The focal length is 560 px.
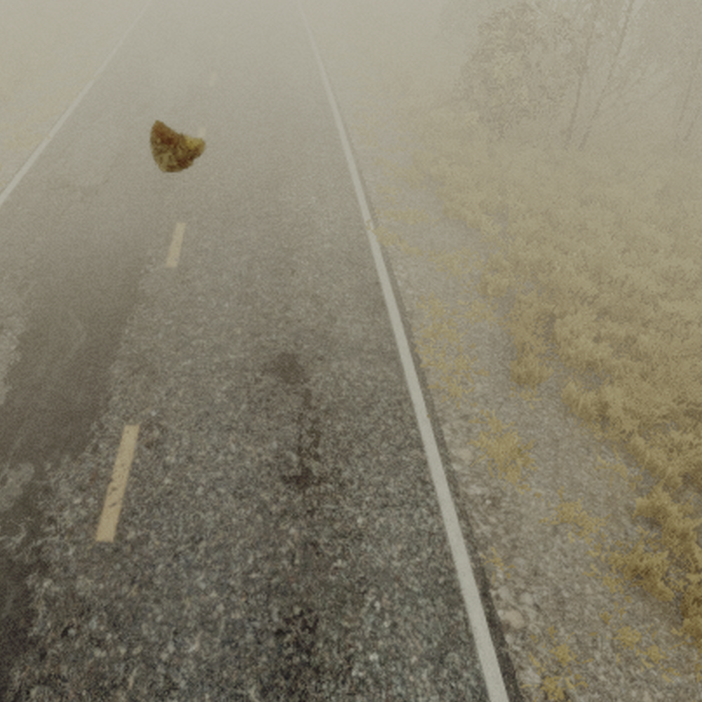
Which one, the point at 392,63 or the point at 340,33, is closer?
the point at 392,63

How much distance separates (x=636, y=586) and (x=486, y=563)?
5.17 ft

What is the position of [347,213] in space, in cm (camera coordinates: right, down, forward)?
(-9, -283, 1136)

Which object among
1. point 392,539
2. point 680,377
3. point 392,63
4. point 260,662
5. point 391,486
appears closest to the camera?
point 260,662

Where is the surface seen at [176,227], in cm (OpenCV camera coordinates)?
(-325, -231, 1016)

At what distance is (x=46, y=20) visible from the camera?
20.7m

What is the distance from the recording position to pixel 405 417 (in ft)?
24.0

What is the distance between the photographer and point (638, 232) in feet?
37.6

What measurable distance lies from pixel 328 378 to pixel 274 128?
939 centimetres

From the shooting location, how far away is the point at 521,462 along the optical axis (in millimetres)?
7065

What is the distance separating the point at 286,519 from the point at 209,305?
3892mm

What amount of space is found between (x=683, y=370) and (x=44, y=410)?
8.44 meters

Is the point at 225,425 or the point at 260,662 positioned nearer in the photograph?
the point at 260,662

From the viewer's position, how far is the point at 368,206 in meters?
11.8

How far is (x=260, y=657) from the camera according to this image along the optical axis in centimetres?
490

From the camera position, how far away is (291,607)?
207 inches

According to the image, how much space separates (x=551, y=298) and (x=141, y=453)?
692 centimetres

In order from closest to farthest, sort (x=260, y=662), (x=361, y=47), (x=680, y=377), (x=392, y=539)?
(x=260, y=662), (x=392, y=539), (x=680, y=377), (x=361, y=47)

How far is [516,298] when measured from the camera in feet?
31.6

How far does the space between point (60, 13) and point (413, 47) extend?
47.5ft

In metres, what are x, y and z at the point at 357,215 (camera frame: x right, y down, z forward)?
(0.12, -2.80, 11.37)

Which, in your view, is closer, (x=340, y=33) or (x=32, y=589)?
(x=32, y=589)

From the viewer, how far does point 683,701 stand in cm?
527
